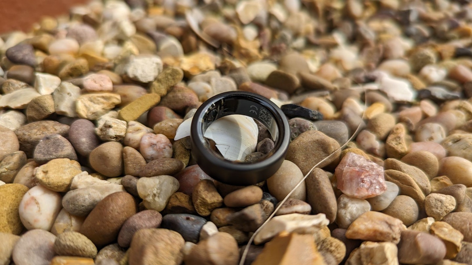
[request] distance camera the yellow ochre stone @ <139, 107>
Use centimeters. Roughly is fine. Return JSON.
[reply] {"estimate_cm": 14}
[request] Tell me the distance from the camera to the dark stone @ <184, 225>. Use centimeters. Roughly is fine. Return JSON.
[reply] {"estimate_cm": 11}
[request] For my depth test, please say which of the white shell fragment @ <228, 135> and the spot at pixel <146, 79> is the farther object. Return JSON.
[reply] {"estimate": "spot at pixel <146, 79>"}
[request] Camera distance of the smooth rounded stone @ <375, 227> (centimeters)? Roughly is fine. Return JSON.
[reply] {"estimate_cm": 11}
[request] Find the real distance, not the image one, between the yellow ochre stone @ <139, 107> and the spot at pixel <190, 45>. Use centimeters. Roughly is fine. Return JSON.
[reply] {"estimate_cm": 5}
